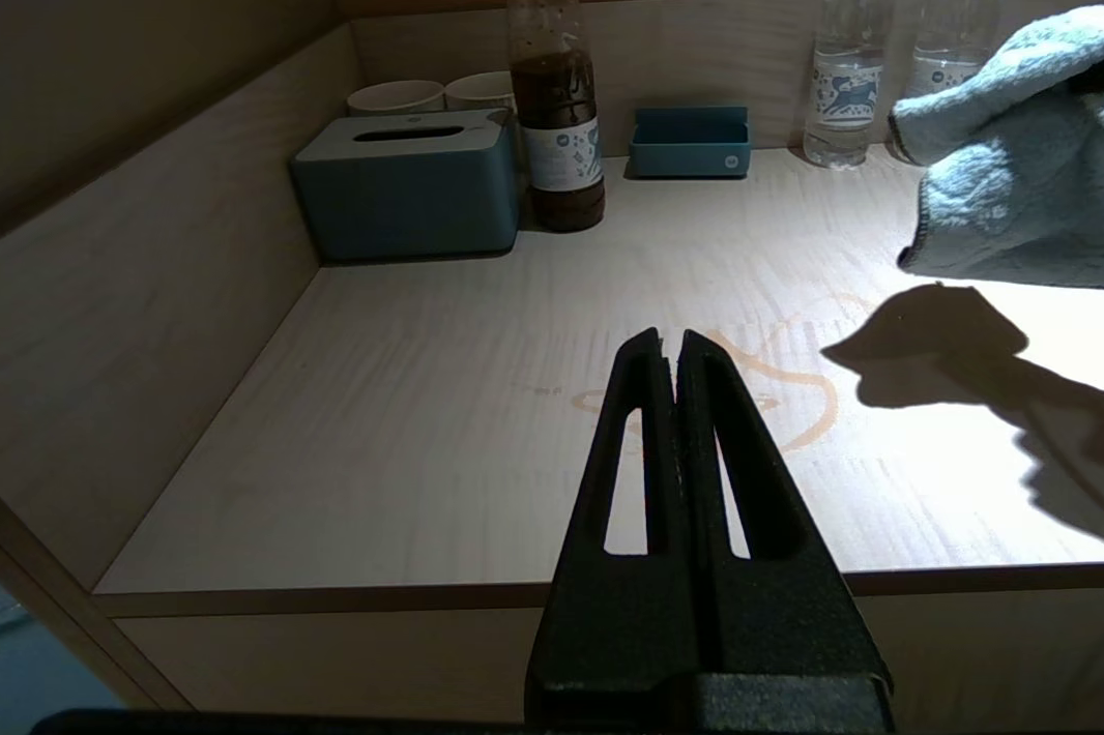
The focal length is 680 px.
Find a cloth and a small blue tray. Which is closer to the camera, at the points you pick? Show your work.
Cloth: pixel (1063, 195), depth ~ 30.2 cm
Small blue tray: pixel (690, 142), depth ~ 67.3 cm
Depths: 30.2 < 67.3
Closer to the camera: cloth
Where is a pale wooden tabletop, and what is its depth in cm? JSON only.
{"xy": [410, 411], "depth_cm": 41.5}
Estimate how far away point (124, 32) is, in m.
0.372
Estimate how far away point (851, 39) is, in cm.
59.8
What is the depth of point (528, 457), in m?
0.378
